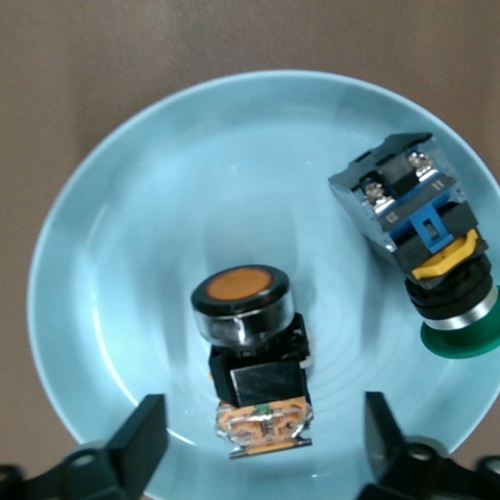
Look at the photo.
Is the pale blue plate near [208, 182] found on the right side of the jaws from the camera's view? No.
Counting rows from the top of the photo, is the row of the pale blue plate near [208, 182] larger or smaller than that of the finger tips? Smaller.
